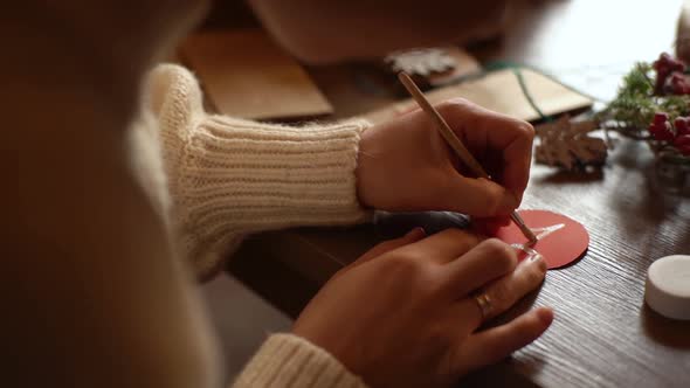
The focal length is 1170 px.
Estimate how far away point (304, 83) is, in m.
0.898
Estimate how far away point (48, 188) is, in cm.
44.4
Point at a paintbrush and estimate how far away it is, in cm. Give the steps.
Pixel: (457, 145)
Edge pixels: (399, 73), (535, 242)
Apparent size = √((535 − 399)² + (242 − 73)²) = 217 px
Physical size ≈ 12.6 cm
Depth = focal length × physical size / apparent size = 1170 × 12.6 / 217 = 67.9 cm
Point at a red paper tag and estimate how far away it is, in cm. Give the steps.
Pixel: (550, 235)
Edge pixels: (498, 228), (588, 244)
Apparent size = √((588 − 498)² + (244 − 228)²) = 91 px
Physical size ≈ 5.5 cm
Depth = focal length × physical size / apparent size = 1170 × 5.5 / 91 = 70.7 cm
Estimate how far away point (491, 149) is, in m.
0.704
